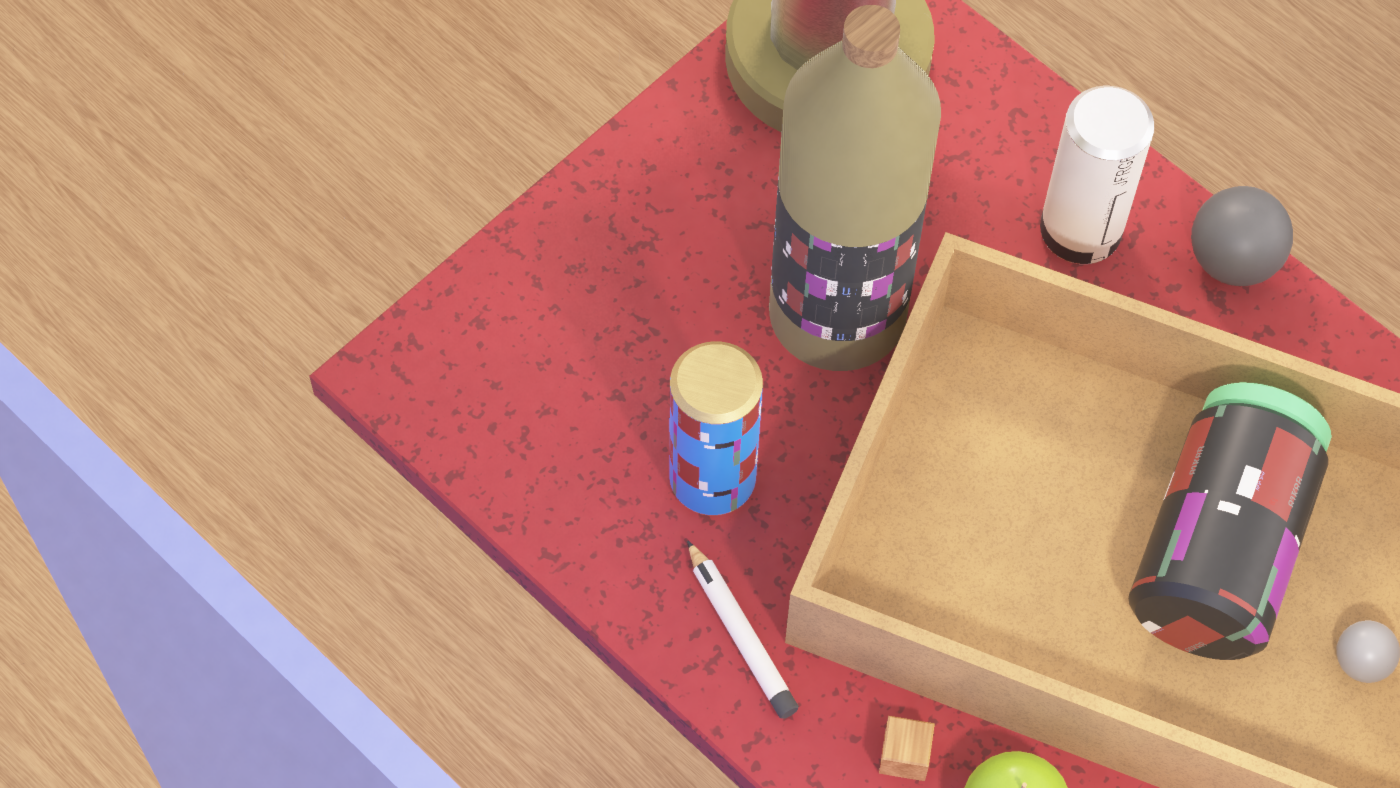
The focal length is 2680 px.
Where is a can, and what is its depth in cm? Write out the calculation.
Pixel: (714, 427)
Edges: (670, 428), (759, 428)
Size in the image = 759 − 670 = 89 px
Real size ≈ 5.1 cm
Depth = focal length × real size ÷ size in the image = 2680 × 5.1 ÷ 89 = 153.6 cm
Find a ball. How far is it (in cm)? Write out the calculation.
Pixel: (1242, 236)
Edges: (1191, 236), (1292, 236)
Size in the image = 1292 − 1191 = 101 px
Real size ≈ 6.2 cm
Depth = focal length × real size ÷ size in the image = 2680 × 6.2 ÷ 101 = 164.5 cm
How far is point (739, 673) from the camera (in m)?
1.587
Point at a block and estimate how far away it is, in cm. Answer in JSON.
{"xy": [906, 748], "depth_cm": 153.9}
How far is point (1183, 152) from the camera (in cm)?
281.4
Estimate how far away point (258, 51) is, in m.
2.858
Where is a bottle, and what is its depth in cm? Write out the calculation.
Pixel: (851, 195)
Edges: (778, 175), (926, 200)
Size in the image = √((926 − 778)² + (200 − 175)²) = 150 px
Real size ≈ 8.6 cm
Depth = focal length × real size ÷ size in the image = 2680 × 8.6 ÷ 150 = 153.7 cm
